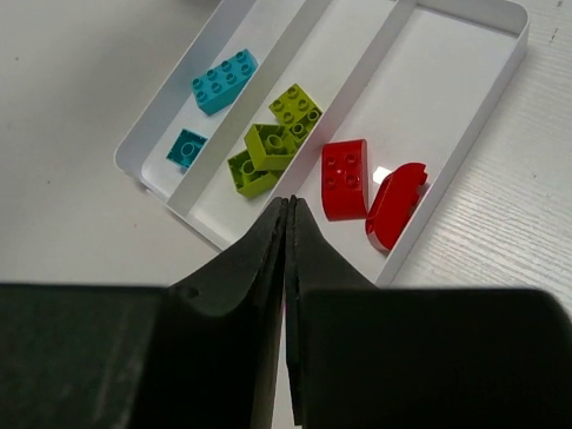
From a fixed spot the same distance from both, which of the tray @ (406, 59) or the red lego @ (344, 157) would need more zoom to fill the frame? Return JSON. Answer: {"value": "the red lego"}
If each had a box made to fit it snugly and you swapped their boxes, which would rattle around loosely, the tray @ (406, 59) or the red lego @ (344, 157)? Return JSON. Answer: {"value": "the red lego"}
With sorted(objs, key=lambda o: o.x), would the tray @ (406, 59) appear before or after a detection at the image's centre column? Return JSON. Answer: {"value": "after"}
